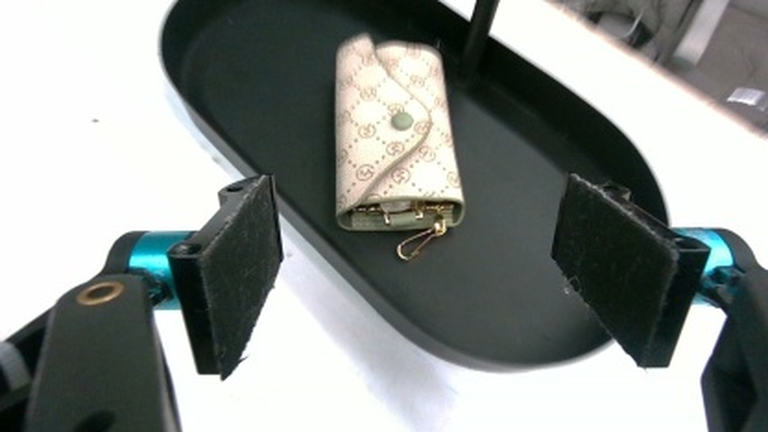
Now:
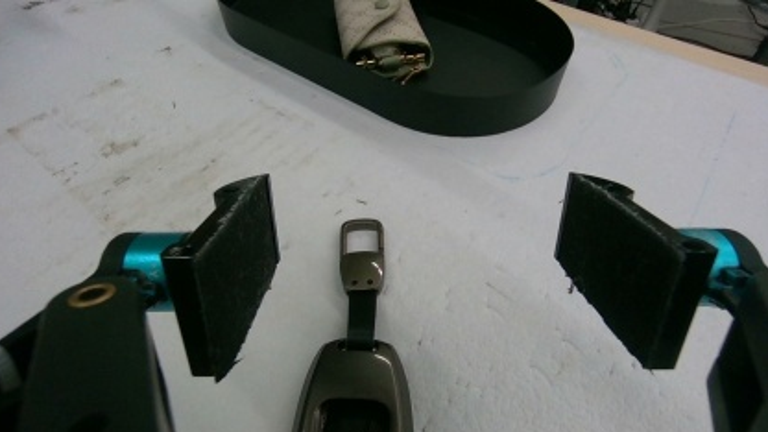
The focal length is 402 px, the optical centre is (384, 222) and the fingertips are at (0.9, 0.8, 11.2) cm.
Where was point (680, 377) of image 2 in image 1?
out of view
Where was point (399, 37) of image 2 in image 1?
[420, 193]
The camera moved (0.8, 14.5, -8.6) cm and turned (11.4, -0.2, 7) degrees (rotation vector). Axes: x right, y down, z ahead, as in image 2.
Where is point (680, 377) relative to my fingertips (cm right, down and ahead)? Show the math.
In image 1: out of view, so can't triangulate
Depth: about 16.0 cm
Right of the camera = (x - centre x) * depth / focal length = (680 - 384) * 16.0 / 402 = 11.8 cm
Down from the camera = (y - centre y) * depth / focal length = (377 - 222) * 16.0 / 402 = 6.2 cm
From the fingertips = (right, down, depth) - fingertips = (11.8, 6.2, 16.0) - (0.9, 0.8, 11.2) = (10.9, 5.4, 4.8) cm
Is that point where the fingertips would close? no
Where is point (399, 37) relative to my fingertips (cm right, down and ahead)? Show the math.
In image 1: (420, 193)
Lens distortion: small
Corrected for the turn = (420, 193) rotated by (-11.4, 0.2, -7) degrees = (423, 269)
Shift in y = 269 - 37 = 232 px
Pixels from centre = 269 - 222 = 47 px
Depth = (focal length * move down - pixels from centre * move ahead) / shift = (402 * 14.5 - 47 * (-8.6)) / 232 = (5829 - (-404.2)) / 232 = 6233.2 / 232 = 26.9 cm
Right of the camera = (x - centre x) * depth / focal length = (399 - 384) * 26.9 / 402 = 1.0 cm
Down from the camera = (y - centre y) * depth / focal length = (37 - 222) * 26.9 / 402 = -12.4 cm
From the fingertips = (right, down, depth) - fingertips = (1.0, -12.4, 26.9) - (0.9, 0.8, 11.2) = (0.1, -13.2, 15.7) cm
Is that point where the fingertips would close? no
